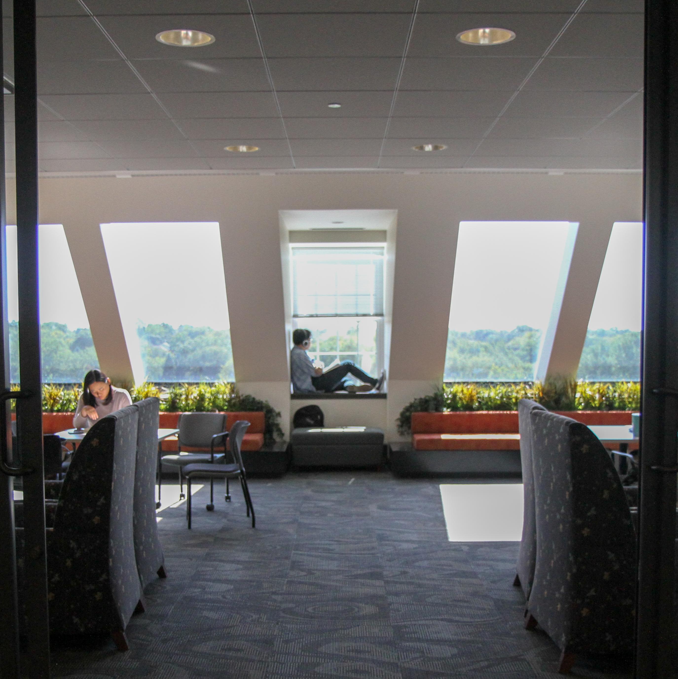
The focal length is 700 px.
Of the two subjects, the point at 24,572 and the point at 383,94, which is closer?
the point at 24,572

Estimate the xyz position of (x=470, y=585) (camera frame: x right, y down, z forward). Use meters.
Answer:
(0.85, 1.59, 4.56)

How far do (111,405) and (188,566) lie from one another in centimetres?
196

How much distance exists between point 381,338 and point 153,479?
17.9 feet

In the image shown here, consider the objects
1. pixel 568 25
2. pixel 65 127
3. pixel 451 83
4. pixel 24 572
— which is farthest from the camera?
pixel 65 127

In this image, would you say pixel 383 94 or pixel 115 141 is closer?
pixel 383 94

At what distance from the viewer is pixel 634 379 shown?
384 inches

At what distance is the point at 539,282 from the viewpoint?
30.6ft

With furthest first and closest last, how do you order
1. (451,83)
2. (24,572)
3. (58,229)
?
(58,229)
(451,83)
(24,572)

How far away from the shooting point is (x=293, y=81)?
4.26 meters

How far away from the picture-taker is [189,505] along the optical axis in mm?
5945

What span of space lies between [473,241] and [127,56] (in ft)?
19.9

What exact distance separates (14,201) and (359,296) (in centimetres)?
435

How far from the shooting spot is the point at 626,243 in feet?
30.0

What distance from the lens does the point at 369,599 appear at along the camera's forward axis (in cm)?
432

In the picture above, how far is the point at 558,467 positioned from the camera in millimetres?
3400

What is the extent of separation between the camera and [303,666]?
136 inches

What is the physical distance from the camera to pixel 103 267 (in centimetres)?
810

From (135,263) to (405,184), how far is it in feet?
13.0

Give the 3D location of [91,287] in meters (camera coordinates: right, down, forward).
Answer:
(-2.91, -0.61, 8.29)

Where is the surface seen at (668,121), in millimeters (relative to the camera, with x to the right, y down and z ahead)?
(1022, -676, 2184)

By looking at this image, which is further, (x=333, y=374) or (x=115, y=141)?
(x=333, y=374)

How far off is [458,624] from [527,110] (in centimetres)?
336
